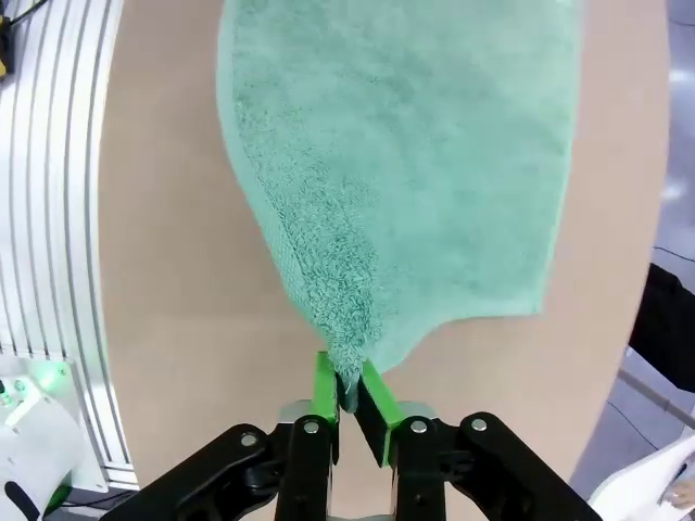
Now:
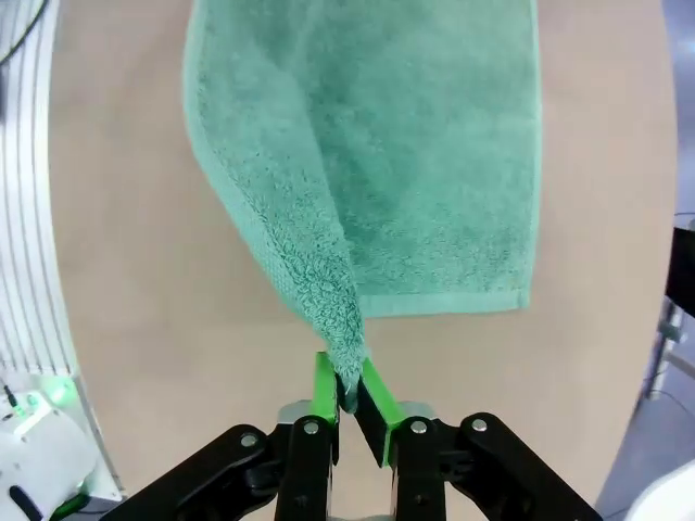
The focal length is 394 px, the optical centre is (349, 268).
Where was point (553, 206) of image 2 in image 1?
[564, 235]
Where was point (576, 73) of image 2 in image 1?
[594, 125]
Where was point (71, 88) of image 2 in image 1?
[137, 60]
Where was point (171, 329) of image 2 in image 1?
[222, 322]
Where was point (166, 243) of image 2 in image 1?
[231, 237]
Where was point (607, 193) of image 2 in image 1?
[604, 227]
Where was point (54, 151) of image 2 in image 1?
[109, 125]
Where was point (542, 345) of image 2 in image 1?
[541, 350]
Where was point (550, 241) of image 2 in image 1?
[558, 263]
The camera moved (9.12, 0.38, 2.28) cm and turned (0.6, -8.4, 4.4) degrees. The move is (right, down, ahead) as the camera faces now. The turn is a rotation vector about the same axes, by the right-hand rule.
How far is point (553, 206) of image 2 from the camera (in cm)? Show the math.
Match in image 1: (564, 235)
Lens distortion: too large to triangulate
Depth ≈ 29.6 cm
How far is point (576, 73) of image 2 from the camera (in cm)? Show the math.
Match in image 1: (594, 125)
Lens distortion: too large to triangulate
Depth ≈ 27.1 cm
